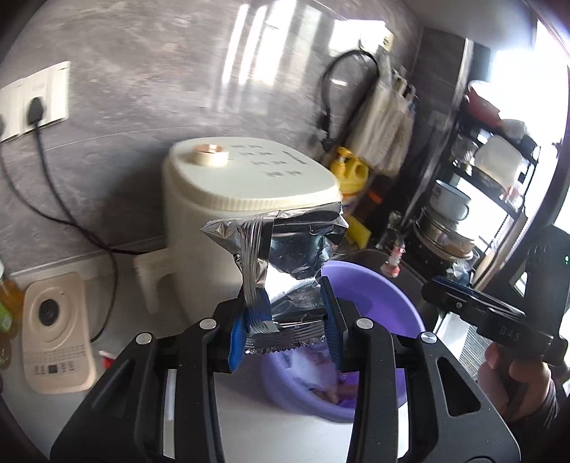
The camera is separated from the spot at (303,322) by 9.9 cm.
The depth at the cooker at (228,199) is 17.2 cm.
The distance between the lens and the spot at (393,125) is 48.1 cm.
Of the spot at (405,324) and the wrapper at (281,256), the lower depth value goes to the wrapper at (281,256).
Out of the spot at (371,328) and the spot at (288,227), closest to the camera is the spot at (371,328).
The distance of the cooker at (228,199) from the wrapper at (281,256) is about 9.4 cm.
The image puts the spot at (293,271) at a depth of 9.8 cm.
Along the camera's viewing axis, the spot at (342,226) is 9.7 cm out.
